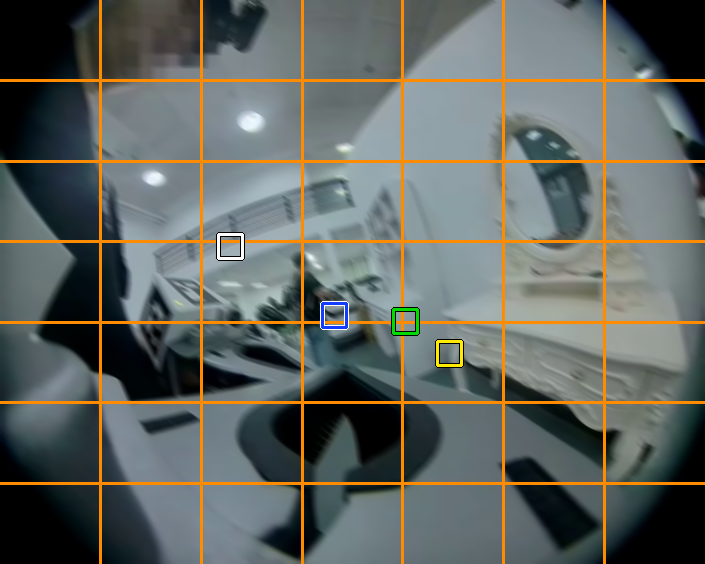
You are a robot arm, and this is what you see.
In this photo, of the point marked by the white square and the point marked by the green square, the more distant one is the point marked by the white square.
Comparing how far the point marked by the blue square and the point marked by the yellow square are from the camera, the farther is the point marked by the blue square.
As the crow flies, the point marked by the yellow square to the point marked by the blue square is 1.72 m.
